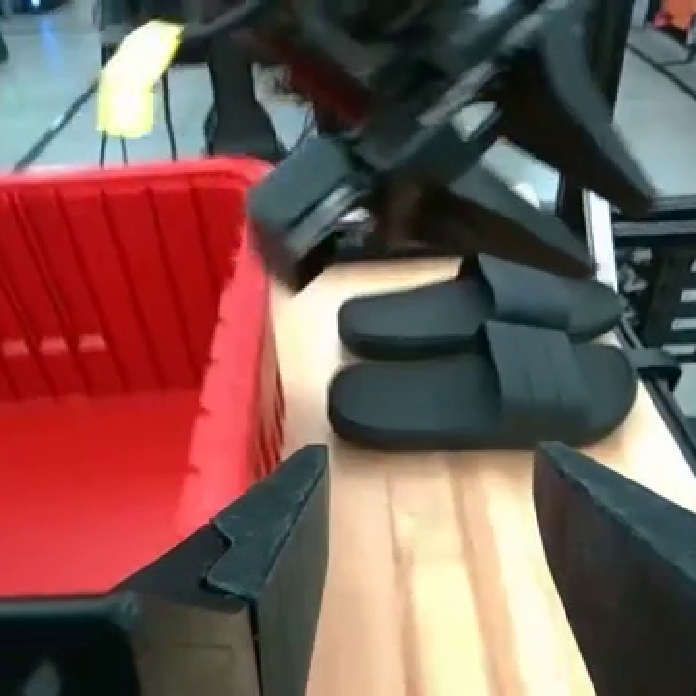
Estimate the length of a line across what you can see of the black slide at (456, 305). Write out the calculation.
True size ≈ 26.4 cm
Endpoints: (340, 318), (611, 290)
Size in the image = sqrt((611 - 340)^2 + (318 - 290)^2) = 272 px
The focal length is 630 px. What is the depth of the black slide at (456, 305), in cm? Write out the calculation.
Distance = focal length * true size / size in the image = 630 * 26.4 / 272 = 61.1 cm
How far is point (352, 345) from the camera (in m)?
0.577
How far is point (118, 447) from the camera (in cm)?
50.3
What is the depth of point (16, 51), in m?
4.748
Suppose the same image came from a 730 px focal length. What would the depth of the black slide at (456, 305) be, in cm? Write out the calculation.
Distance = focal length * true size / size in the image = 730 * 26.4 / 272 = 70.9 cm
